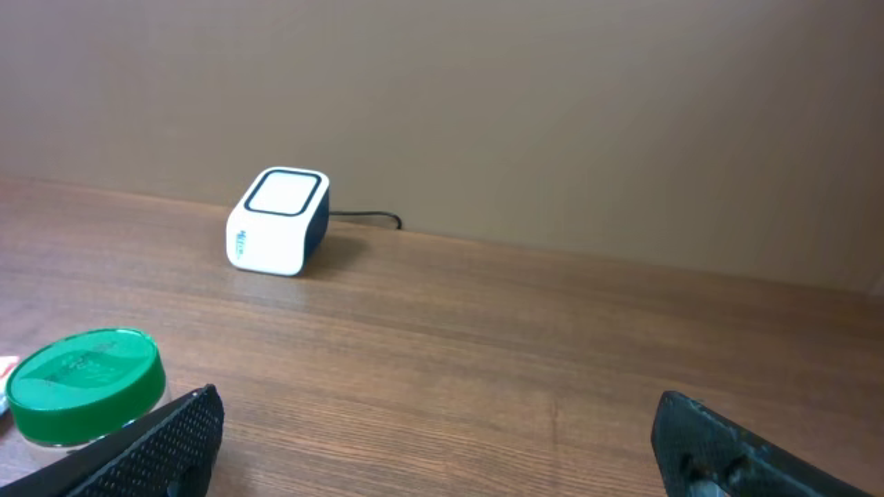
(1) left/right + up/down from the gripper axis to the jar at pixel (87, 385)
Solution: 17.6cm left and 8.4cm down
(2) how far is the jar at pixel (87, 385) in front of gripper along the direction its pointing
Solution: about 10.0cm
